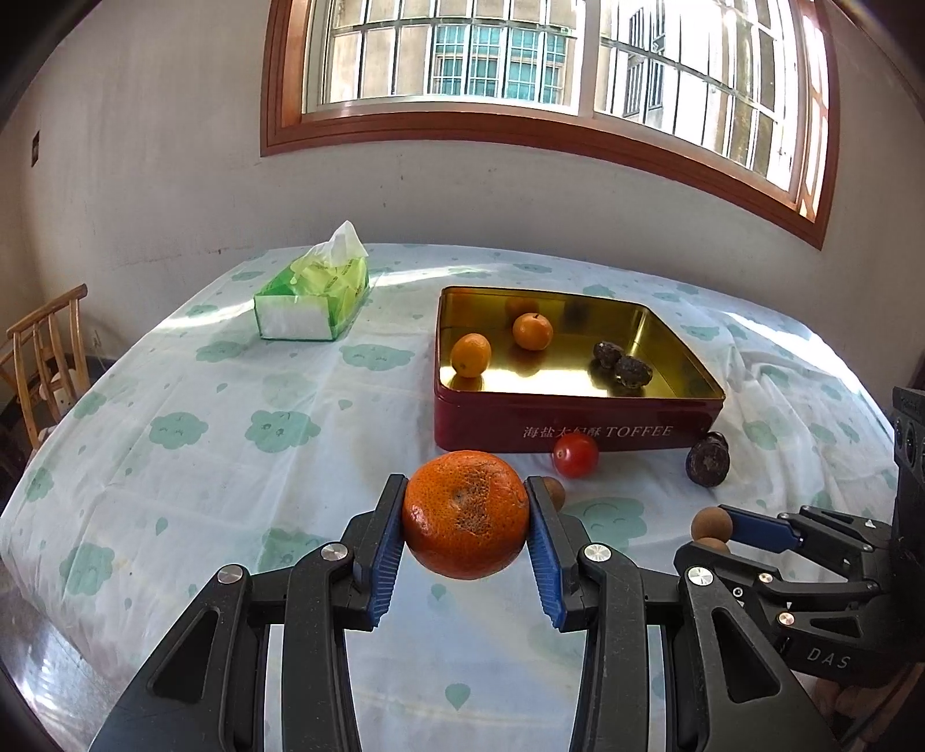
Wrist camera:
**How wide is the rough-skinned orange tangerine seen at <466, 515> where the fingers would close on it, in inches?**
1.5 inches.

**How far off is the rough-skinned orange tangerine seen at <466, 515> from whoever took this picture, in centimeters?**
9.4 centimeters.

